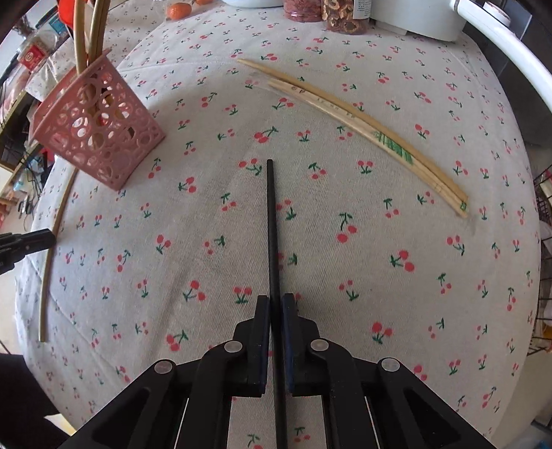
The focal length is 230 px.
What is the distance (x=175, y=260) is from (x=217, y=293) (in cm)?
3.7

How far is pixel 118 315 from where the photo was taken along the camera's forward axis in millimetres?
132

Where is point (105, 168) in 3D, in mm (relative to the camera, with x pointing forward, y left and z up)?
(140, 133, 47)

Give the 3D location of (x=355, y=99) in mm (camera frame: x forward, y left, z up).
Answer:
(159, -64, 104)

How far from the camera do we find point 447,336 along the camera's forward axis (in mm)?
102

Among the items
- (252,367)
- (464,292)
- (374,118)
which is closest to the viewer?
(252,367)

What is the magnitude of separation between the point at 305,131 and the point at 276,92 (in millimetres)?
51

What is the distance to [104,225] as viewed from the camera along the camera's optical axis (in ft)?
0.512

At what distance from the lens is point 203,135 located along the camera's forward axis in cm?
16.5

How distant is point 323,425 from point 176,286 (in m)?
0.128

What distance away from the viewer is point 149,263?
140 millimetres

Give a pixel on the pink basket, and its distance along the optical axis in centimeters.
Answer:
(97, 129), 11.3 centimeters

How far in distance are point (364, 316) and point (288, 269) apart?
0.172 feet

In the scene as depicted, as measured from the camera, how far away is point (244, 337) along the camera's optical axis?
3.47 inches

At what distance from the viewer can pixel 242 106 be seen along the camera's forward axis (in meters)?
0.169

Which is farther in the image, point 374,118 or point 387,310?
point 374,118

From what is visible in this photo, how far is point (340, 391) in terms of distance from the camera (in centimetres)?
5.2

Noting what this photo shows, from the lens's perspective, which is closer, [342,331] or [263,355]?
[263,355]
